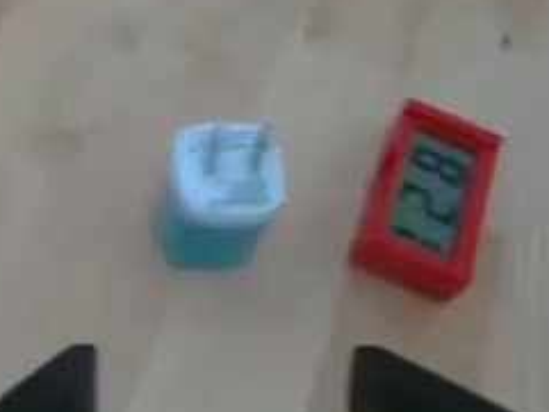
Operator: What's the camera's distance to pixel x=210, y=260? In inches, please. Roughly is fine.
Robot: 9 inches
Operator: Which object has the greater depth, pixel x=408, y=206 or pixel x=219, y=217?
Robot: Pixel x=408, y=206
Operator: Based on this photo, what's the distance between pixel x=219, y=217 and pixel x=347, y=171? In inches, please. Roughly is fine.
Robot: 3 inches
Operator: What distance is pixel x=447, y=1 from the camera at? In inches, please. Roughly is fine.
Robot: 13 inches
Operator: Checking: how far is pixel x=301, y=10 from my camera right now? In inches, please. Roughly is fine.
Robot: 12 inches
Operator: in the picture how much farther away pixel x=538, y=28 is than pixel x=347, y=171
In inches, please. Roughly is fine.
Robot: 3 inches
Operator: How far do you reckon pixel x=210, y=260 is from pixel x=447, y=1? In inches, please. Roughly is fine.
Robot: 7 inches
